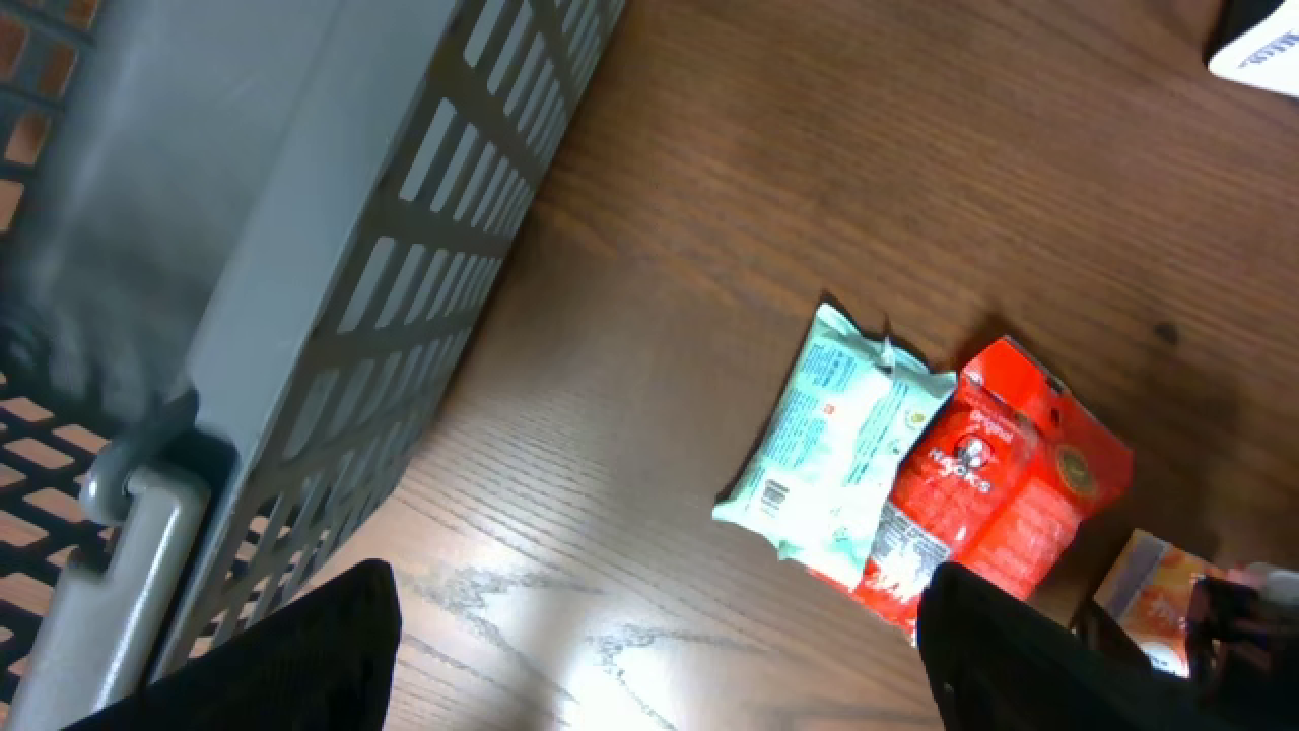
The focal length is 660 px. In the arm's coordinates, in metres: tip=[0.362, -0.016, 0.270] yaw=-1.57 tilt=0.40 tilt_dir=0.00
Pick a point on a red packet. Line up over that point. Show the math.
Red packet: at (1017, 466)
Where the gripper would land: (652, 396)
Offset right in the image ≈ 0.187 m
Offset up in the image ≈ -0.029 m
Image right, in the arm's axes = (cos(yaw), sin(yaw)) = (cos(-1.57), sin(-1.57)) = (0.001, -1.000)
Image up, in the arm's axes = (-sin(yaw), cos(yaw)) = (1.000, 0.001)
Move = offset right * image right + offset up * image up = 0.187 * (0.001, -1.000) + (-0.029) * (1.000, 0.001) = (-0.029, -0.187) m
Target = tip + move = (0.362, -0.016) + (-0.029, -0.187) = (0.333, -0.203) m
Distance to move = sqrt((-0.029)^2 + (-0.187)^2) = 0.189 m
Lined up already (within 0.02 m)? 0.189 >= 0.02, so no
